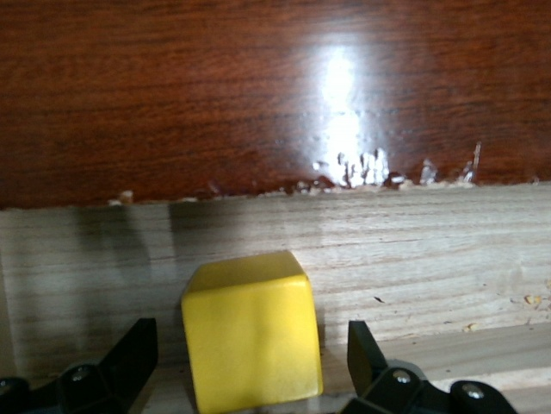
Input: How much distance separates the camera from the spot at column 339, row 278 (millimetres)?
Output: 177 millimeters
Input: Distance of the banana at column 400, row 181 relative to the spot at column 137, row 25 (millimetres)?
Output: Not in the image
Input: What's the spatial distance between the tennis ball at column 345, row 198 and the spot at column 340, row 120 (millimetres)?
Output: No tennis ball in view
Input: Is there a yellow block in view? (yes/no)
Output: Yes
